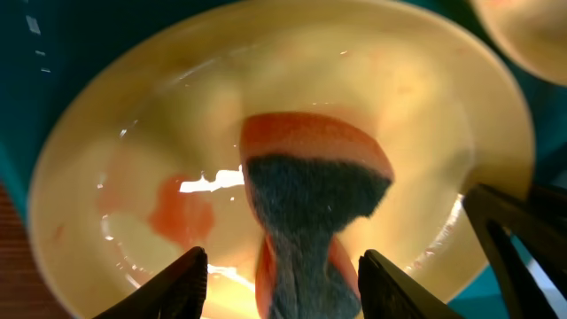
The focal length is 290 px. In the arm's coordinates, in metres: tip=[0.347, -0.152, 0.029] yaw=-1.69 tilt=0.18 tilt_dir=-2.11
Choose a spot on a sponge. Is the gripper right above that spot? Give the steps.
Sponge: at (317, 169)
Going straight down, the gripper lands at: (280, 254)
Gap right in the image ≈ 0.011 m
Gap up in the image ≈ 0.033 m
Image right, in the arm's axes = (cos(yaw), sin(yaw)) = (cos(-1.69), sin(-1.69)) = (-0.119, -0.993)
Image up, in the arm's axes = (-sin(yaw), cos(yaw)) = (0.993, -0.119)
Move = gap right × image right + gap up × image up = 0.011 × (-0.119, -0.993) + 0.033 × (0.993, -0.119) = (0.031, -0.015) m
Target = tip + move = (0.347, -0.152) + (0.031, -0.015) = (0.378, -0.167) m
Length of the move = √(0.031² + (-0.015)²) = 0.034 m
Lined up (within 0.02 m)? 0.034 ≥ 0.02, so no
